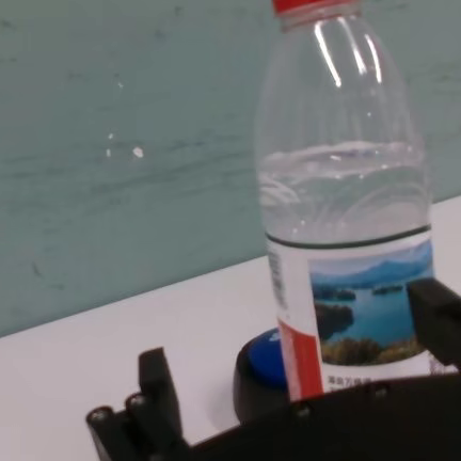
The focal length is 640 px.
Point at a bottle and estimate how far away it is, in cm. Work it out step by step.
Pixel: (342, 156)
Edges: (258, 180), (424, 158)
Apparent size = sqrt((424 - 258)^2 + (180 - 158)^2) = 167 px
Actual size ≈ 5.8 cm
Distance = focal length * actual size / apparent size = 640 * 5.8 / 167 = 22.2 cm
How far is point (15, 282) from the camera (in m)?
0.519
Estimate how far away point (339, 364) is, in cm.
23.6
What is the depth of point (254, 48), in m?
0.564
